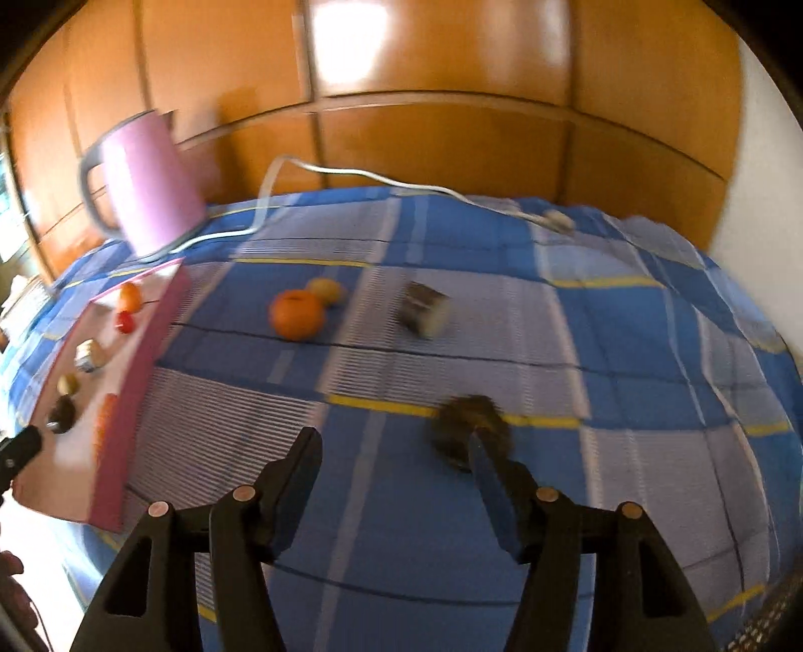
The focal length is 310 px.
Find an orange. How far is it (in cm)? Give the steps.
Location: (296, 311)
Endpoints: (297, 290), (297, 341)
Apparent size = 341 - 290 = 51 px
Actual size ~ 3.7 cm
Depth = focal length * actual size / apparent size = 310 * 3.7 / 51 = 22.5 cm
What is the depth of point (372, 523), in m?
0.135
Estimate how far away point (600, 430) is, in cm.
16.0
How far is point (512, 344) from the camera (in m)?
0.215
